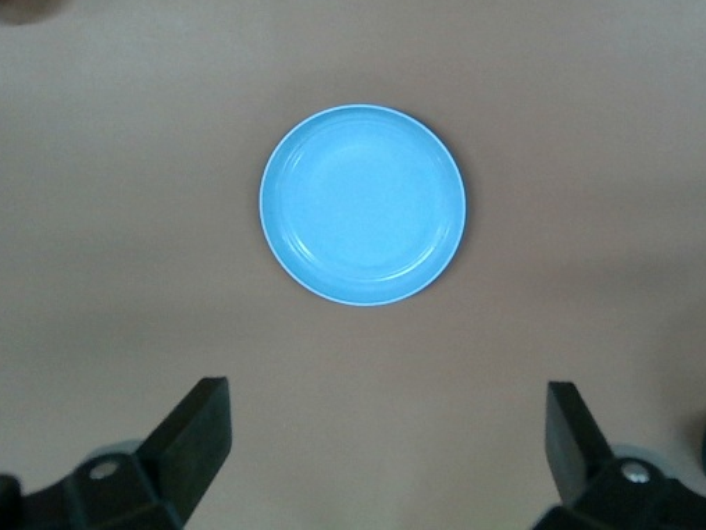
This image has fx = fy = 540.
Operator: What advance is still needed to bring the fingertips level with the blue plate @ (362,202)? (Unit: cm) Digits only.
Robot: 38.0
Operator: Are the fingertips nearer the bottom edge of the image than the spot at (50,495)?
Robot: no
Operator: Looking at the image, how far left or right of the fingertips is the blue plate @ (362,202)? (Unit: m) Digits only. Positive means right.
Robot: -0.052
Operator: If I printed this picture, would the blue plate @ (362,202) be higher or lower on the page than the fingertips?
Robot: higher
